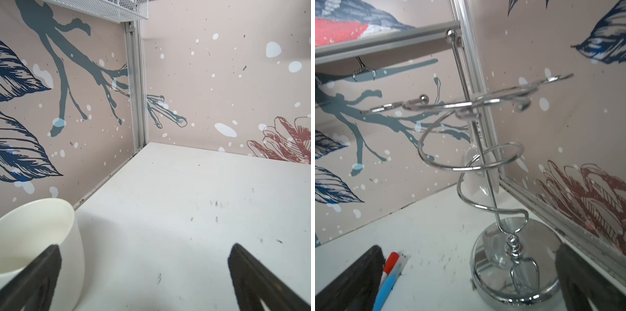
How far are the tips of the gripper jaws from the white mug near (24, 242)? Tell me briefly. About 162mm.
